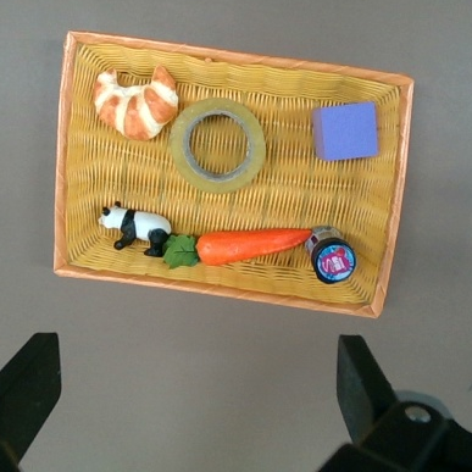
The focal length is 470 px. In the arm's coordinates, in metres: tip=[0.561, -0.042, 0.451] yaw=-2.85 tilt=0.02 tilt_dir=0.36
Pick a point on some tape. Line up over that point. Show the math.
Tape: at (204, 179)
Going straight down, the gripper lands at: (227, 202)
Offset right in the picture ~ -0.026 m
Offset up in the picture ~ 0.032 m
Picture right, in the arm's axes = (cos(yaw), sin(yaw)) = (cos(-2.85), sin(-2.85)) = (-0.958, -0.287)
Picture up, in the arm's axes = (-sin(yaw), cos(yaw)) = (0.287, -0.958)
Move = offset right * picture right + offset up * picture up = -0.026 * (-0.958, -0.287) + 0.032 * (0.287, -0.958) = (0.034, -0.023) m
Target = tip + move = (0.561, -0.042) + (0.034, -0.023) = (0.595, -0.065) m
Distance to move = sqrt(0.034**2 + (-0.023)**2) = 0.041 m
Already lined up (within 0.02 m)? 0.041 >= 0.02, so no
